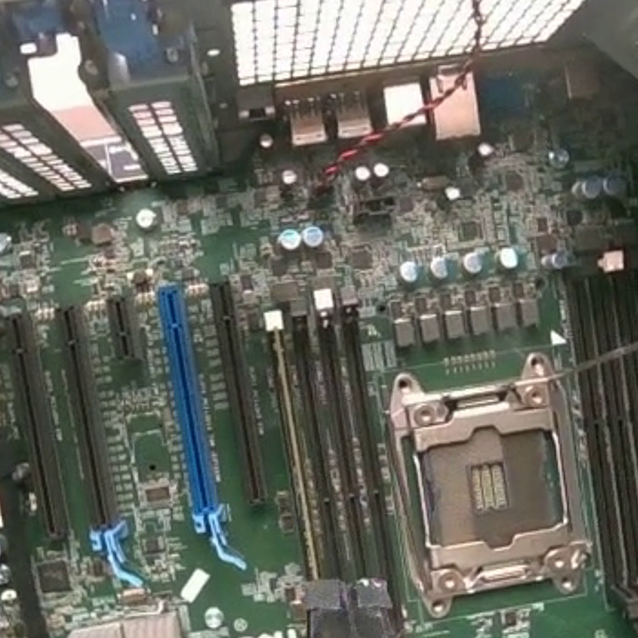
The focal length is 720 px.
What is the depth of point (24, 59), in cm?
18.0
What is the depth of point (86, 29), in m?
0.178
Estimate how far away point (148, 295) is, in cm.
29.1
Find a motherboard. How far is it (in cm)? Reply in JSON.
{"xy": [506, 319], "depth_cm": 29.3}
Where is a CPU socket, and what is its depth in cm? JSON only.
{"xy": [484, 455], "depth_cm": 29.8}
